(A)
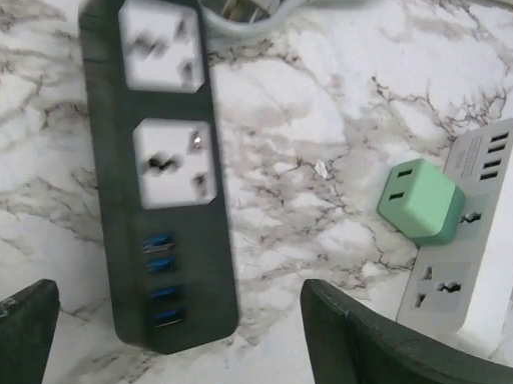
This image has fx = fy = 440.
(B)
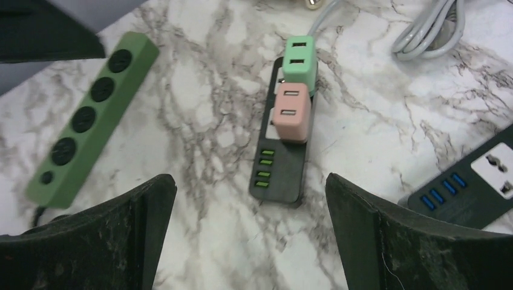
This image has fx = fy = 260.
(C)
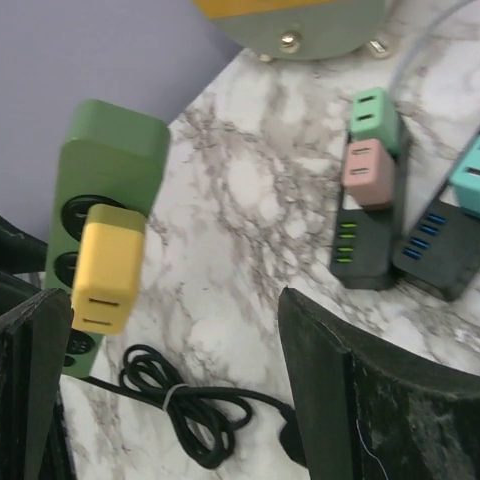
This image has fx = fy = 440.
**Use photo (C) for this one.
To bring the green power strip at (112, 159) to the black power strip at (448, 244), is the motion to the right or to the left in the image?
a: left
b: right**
b: right

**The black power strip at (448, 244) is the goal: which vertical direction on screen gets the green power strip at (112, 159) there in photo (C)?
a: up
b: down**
b: down

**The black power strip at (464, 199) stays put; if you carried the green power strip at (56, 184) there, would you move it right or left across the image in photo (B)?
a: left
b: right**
b: right

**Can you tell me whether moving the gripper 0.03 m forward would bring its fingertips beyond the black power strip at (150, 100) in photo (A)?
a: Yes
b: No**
b: No

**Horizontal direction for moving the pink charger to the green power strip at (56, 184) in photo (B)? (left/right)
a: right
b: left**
b: left

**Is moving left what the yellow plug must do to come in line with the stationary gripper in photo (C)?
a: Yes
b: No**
b: No

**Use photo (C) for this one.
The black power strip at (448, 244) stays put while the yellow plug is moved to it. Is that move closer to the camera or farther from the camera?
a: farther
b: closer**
a: farther

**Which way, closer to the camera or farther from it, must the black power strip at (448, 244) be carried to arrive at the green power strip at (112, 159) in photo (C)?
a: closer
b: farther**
a: closer

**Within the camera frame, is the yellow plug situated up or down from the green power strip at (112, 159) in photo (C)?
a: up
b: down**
b: down

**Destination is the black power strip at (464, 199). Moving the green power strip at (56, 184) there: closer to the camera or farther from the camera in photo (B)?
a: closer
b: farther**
a: closer

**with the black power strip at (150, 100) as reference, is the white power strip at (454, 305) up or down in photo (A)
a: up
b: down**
b: down

